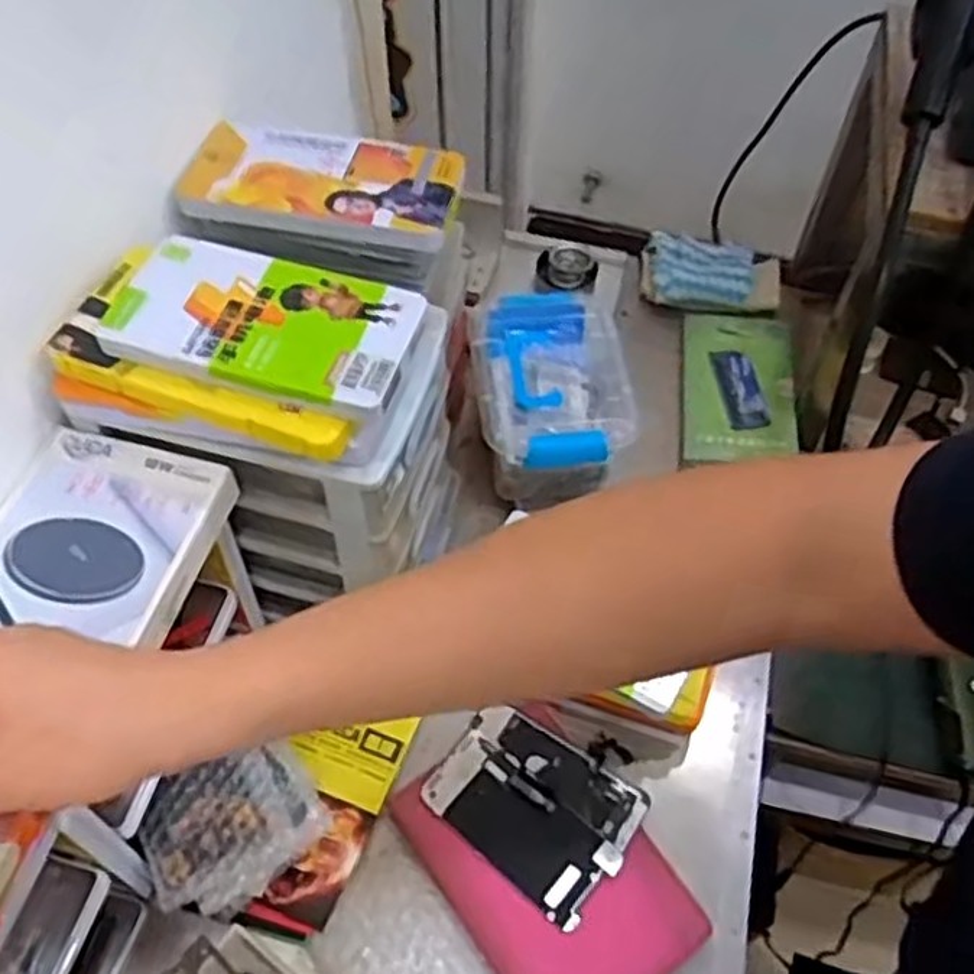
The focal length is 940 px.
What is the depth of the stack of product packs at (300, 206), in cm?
70.3
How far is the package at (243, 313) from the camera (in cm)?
56.6
